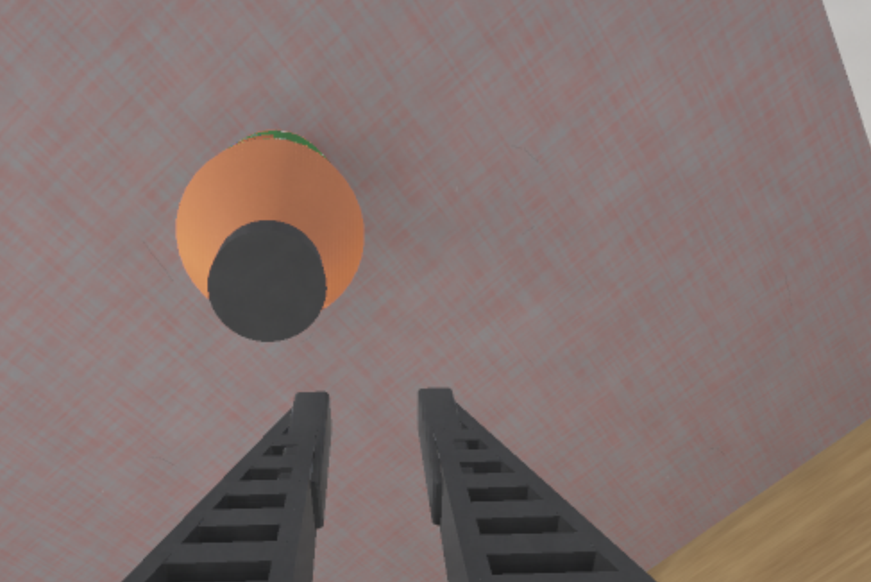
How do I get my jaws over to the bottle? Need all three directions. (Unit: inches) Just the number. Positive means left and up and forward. [+1, +1, +1]
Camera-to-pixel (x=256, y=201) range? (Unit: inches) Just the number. 6
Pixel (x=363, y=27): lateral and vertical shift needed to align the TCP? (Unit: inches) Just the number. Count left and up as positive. [+0, +3]
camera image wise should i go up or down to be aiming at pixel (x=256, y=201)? up
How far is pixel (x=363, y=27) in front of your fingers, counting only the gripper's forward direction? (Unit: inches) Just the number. 9
